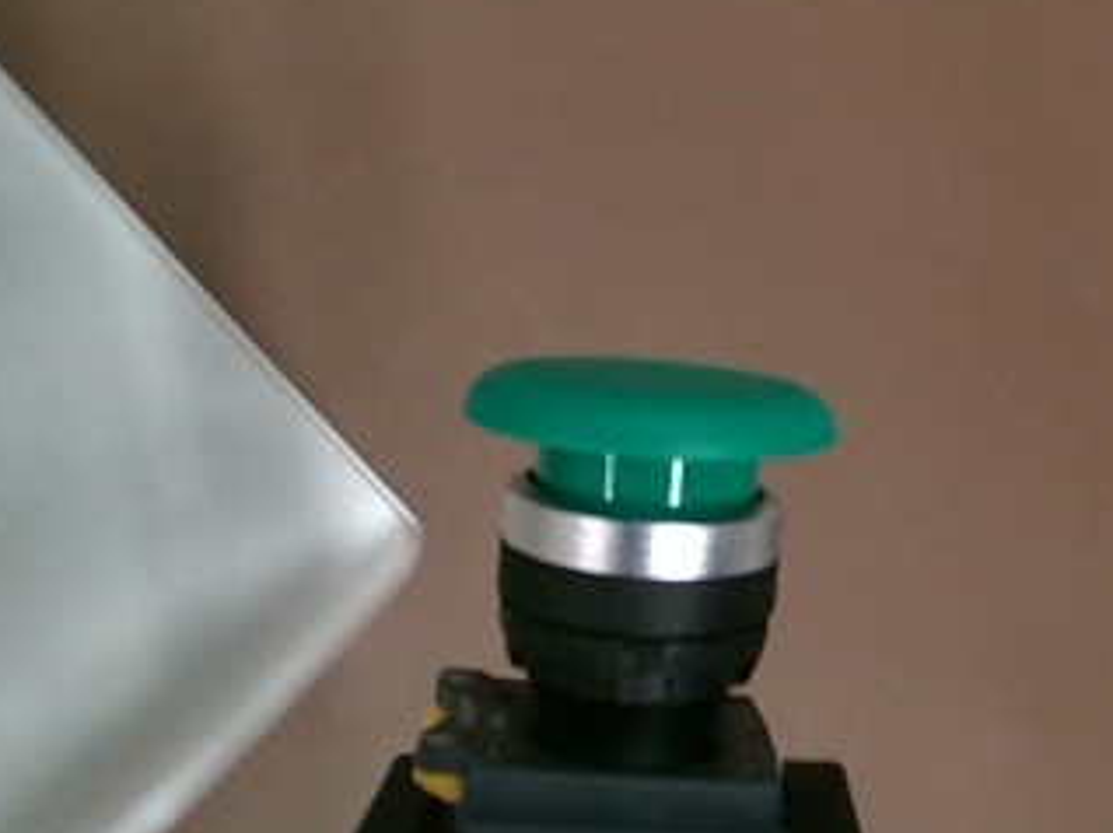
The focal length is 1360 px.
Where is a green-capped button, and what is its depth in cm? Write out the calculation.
Pixel: (649, 439)
Edges: (486, 430), (825, 448)
Size in the image = sqrt((825 - 486)^2 + (448 - 430)^2) = 339 px
Actual size: about 3.5 cm
Depth = focal length * actual size / size in the image = 1360 * 3.5 / 339 = 14.0 cm
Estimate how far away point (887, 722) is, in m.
0.463
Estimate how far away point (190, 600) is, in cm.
34.2
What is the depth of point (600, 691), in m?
0.136
